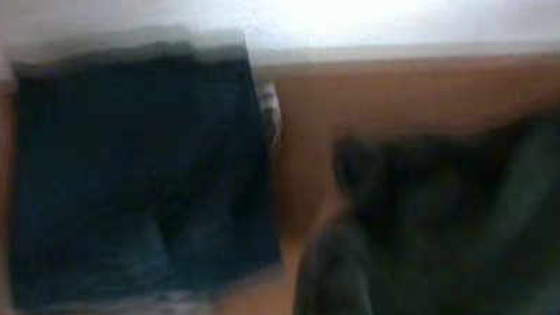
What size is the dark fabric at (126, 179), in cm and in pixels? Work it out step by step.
True size ≈ 24.5 cm
Edge pixels: (11, 194), (267, 163)
Apparent size = √((267 − 11)² + (194 − 163)²) = 258 px
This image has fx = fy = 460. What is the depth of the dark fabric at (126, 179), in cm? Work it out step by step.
Depth = focal length × true size ÷ apparent size = 460 × 24.5 ÷ 258 = 43.7 cm
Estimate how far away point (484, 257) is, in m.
0.410
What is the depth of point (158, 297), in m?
0.436
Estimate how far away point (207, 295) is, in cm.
45.0
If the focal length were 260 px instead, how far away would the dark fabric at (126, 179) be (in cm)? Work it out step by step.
Depth = focal length × true size ÷ apparent size = 260 × 24.5 ÷ 258 = 24.7 cm
